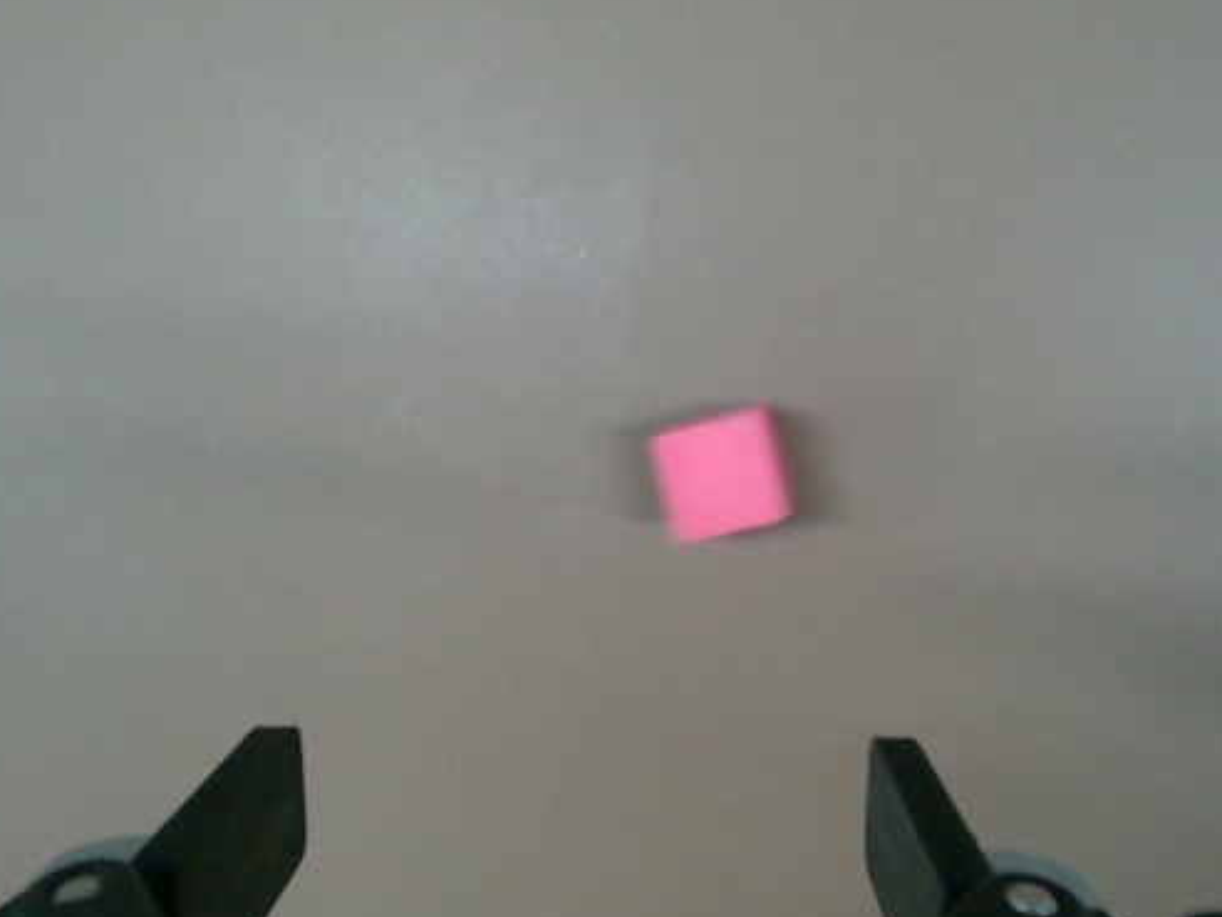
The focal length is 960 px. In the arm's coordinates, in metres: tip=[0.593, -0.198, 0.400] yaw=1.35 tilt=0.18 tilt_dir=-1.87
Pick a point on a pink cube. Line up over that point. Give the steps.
Pink cube: at (720, 474)
Spot straight below the gripper: (749, 496)
Offset right in the picture ≈ -0.016 m
Offset up in the picture ≈ 0.011 m
Picture right, in the arm's axes = (cos(yaw), sin(yaw)) = (cos(1.35), sin(1.35)) = (0.219, 0.976)
Picture up, in the arm's axes = (-sin(yaw), cos(yaw)) = (-0.976, 0.219)
Move = offset right · picture right + offset up · picture up = -0.016 · (0.219, 0.976) + 0.011 · (-0.976, 0.219) = (-0.014, -0.013) m
New position = tip + move = (0.593, -0.198) + (-0.014, -0.013) = (0.579, -0.211) m
Length of the move = √((-0.014)² + (-0.013)²) = 0.019 m
Lined up to begin with (within 0.02 m)? 0.019 < 0.02, so yes
